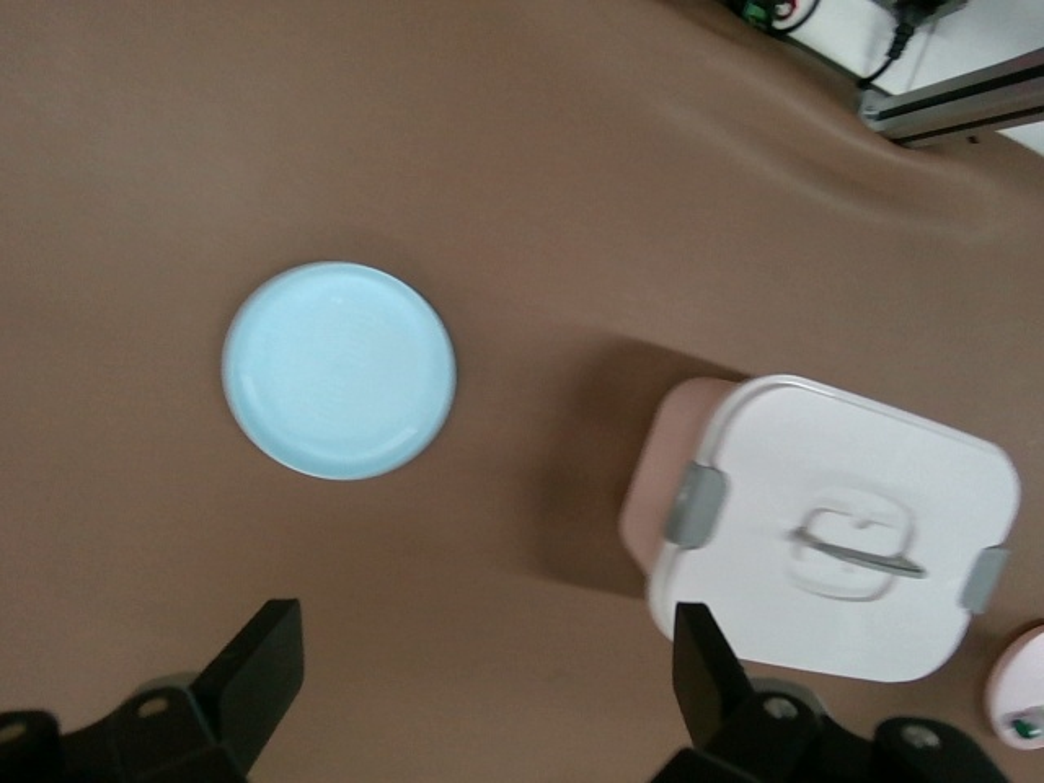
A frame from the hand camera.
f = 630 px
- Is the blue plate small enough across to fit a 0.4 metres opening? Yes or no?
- Yes.
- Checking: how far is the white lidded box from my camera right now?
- 0.525 metres.
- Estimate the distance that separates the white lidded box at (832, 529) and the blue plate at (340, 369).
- 0.440 metres.
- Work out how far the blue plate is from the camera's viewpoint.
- 0.549 metres.
